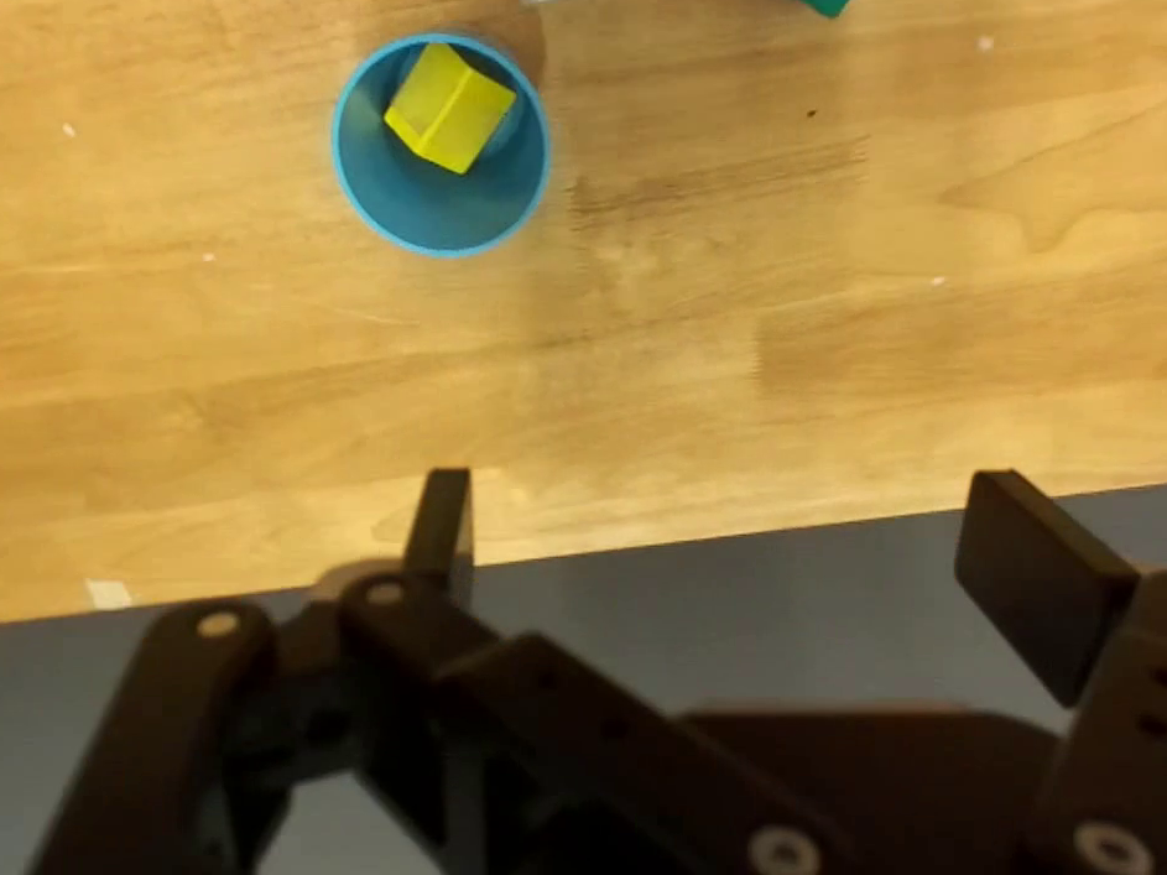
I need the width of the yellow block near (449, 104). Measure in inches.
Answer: Around 1.6 inches, I'd say.
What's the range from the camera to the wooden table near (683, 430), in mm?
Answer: The wooden table near (683, 430) sits about 479 millimeters away.
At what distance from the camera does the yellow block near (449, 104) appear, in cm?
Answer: The yellow block near (449, 104) sits about 35.4 centimeters away.
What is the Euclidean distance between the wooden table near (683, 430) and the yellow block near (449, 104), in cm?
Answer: Straight line: 20.8 centimeters.
